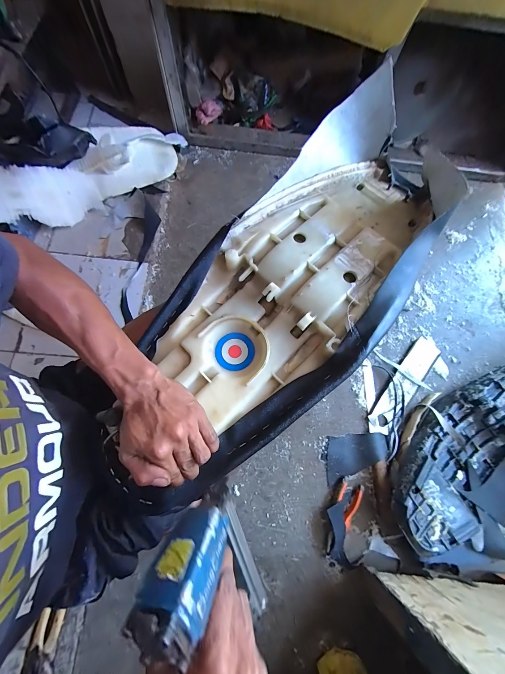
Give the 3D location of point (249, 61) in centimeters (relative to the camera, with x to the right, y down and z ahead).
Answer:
(-0.9, -86.6, 80.2)

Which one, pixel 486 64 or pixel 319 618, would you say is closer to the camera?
pixel 319 618

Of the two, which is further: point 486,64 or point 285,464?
point 486,64

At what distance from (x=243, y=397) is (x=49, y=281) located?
274mm

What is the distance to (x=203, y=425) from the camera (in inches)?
12.31

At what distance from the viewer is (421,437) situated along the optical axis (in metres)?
0.639

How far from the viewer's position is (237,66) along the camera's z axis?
0.809 metres

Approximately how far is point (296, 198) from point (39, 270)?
0.375 metres

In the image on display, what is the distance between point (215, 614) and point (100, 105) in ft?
4.039

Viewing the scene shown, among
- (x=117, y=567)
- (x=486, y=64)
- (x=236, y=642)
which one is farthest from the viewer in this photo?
(x=486, y=64)

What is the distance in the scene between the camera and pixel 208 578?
20.6 cm

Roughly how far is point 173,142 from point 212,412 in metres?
0.886

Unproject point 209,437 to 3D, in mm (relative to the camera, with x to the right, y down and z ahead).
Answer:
(-52, 123, 313)

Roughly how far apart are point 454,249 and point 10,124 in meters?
1.322

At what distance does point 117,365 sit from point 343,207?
420 mm

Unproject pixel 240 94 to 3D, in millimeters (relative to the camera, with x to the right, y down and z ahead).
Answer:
(-41, -806, 849)

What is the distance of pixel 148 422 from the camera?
28.3 centimetres

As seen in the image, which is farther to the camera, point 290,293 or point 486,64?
point 486,64

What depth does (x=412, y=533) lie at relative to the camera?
520 mm

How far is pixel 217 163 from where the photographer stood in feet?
2.910

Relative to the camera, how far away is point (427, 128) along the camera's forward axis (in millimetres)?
868

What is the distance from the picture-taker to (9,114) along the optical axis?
0.667 metres

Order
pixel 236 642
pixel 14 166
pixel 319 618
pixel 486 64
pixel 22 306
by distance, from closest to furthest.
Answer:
pixel 236 642 → pixel 22 306 → pixel 319 618 → pixel 14 166 → pixel 486 64
